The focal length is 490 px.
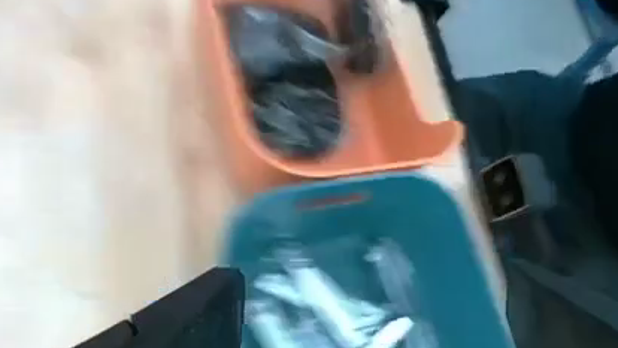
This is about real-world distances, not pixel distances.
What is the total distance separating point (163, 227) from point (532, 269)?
0.231 metres

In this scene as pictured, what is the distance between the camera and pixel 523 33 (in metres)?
1.640

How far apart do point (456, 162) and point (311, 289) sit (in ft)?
0.546

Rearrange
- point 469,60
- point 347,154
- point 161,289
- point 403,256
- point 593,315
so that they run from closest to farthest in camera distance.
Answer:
point 593,315 → point 161,289 → point 403,256 → point 347,154 → point 469,60

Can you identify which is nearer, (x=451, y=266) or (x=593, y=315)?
(x=593, y=315)

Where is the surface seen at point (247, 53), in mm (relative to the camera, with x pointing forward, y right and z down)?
(329, -41, -81)

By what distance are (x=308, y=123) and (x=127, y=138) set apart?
0.117 meters

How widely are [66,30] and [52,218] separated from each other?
0.415 feet

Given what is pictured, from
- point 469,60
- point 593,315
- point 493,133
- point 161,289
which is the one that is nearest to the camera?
point 593,315

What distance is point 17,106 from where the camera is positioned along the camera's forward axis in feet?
0.937

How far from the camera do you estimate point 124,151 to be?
0.297 meters

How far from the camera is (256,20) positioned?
0.336m

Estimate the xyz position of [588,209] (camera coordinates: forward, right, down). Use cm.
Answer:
(66.6, 39.7, 5.1)

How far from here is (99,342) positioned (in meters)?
0.068

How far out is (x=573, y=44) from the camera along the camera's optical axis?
172.6cm

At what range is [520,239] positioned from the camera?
1.167 feet

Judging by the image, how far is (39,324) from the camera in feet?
0.801

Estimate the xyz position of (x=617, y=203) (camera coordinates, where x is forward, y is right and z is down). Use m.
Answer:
(0.654, 0.431, 0.042)

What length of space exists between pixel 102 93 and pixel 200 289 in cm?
25.5

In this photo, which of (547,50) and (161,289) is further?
(547,50)

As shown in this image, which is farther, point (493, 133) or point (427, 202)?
point (493, 133)

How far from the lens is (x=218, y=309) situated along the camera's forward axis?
0.284 ft

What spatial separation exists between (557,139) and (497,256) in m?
0.419
